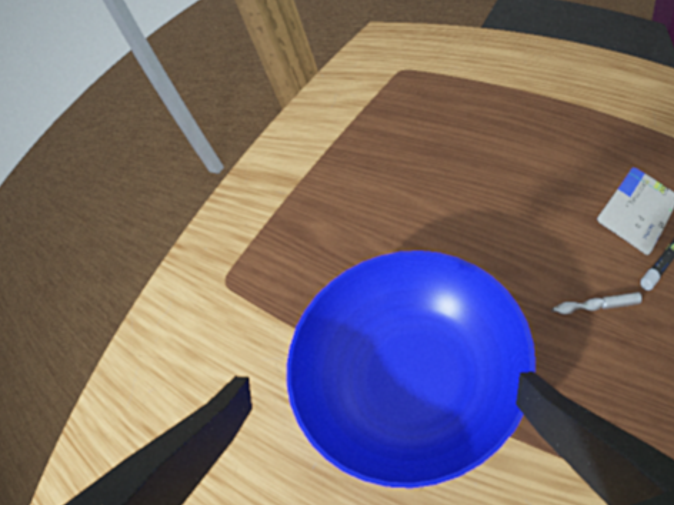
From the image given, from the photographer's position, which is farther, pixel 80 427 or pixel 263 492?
pixel 80 427

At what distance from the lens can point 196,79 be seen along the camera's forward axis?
237.7 centimetres

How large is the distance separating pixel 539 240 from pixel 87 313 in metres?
1.703

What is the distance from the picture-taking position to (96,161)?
2.170 m

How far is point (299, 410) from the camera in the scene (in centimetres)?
21.4

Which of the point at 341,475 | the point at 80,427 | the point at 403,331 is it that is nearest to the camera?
the point at 341,475

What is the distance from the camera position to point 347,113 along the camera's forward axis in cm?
42.8

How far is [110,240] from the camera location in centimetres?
163.3

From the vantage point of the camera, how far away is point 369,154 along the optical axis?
0.376 m

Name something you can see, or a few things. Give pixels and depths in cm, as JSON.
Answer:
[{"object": "card", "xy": [639, 210], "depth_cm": 25.7}, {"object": "bowl", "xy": [409, 368], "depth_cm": 24.6}]

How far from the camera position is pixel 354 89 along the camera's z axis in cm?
45.4

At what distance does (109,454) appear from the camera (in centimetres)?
26.9

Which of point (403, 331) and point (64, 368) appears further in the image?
point (64, 368)

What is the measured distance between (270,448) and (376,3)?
2.891m

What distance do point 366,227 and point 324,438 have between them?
17.9 cm

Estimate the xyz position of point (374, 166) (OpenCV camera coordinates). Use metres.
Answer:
(0.036, -0.083, 0.364)

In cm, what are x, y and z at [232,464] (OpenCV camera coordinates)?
(-7.8, 15.2, 24.3)

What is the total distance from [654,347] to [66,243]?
2.319 meters
